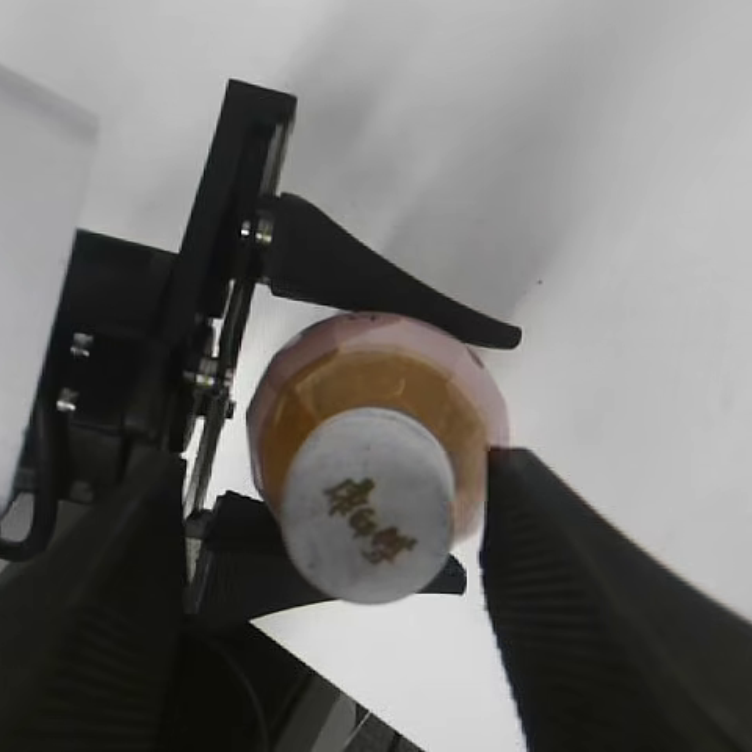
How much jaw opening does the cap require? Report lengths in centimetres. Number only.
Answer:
2.8
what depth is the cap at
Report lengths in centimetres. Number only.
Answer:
12.3
